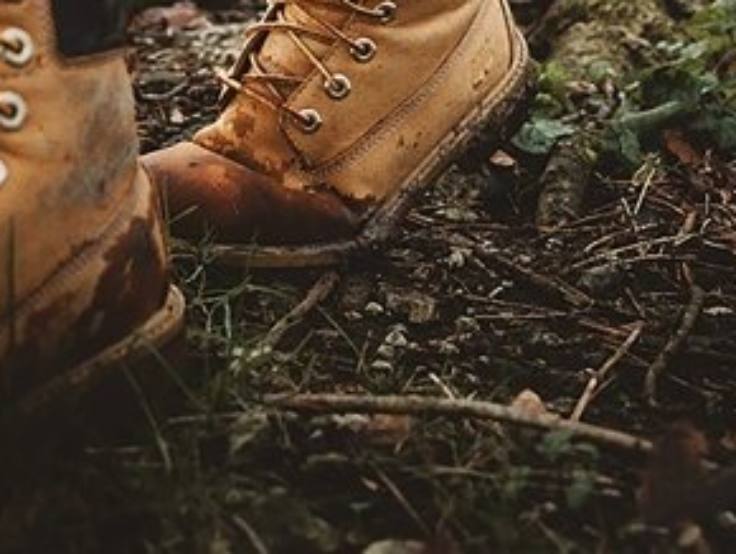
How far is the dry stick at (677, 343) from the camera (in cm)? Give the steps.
Edge pixels: (702, 289), (644, 396)
True size ≈ 6.1 cm
Size in the image = √((702 - 644)² + (396 - 289)²) = 122 px
Focal length ≈ 1120 px
Distance from the camera = focal length · true size / size in the image = 1120 · 6.1 / 122 = 56.0 cm
